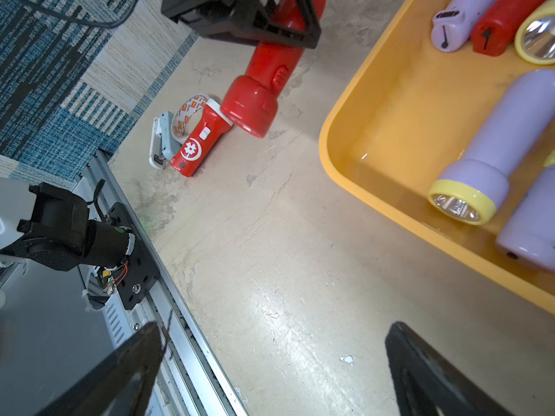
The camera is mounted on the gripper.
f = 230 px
Q1. Work out how much the end effector should move sideways and vertically to point at the lilac flashlight located at (x=469, y=189). A rough figure will do. Reply in plain English.
A1. For the TCP to aim directly at the lilac flashlight located at (x=469, y=189), the required in-plane correction is 150 millimetres to the right and 18 millimetres up.

Q2. Work out how much the end effector should move sideways and vertically to point at the tape roll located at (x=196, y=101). A rough figure will do. Reply in plain English.
A2. For the TCP to aim directly at the tape roll, the required in-plane correction is 142 millimetres to the left and 57 millimetres up.

Q3. Work out how much the end effector should move sideways and vertically to point at the red flashlight located at (x=249, y=106). A rough figure will do. Reply in plain English.
A3. For the TCP to aim directly at the red flashlight located at (x=249, y=106), the required in-plane correction is 22 millimetres to the left and 71 millimetres up.

Q4. How far ahead of the fingertips is the tape roll, measured along the gripper's pointing direction? A rough figure will do. Reply in plain English.
A4. The forward distance from the fingertips along the gripper's pointing direction to the tape roll is 386 millimetres.

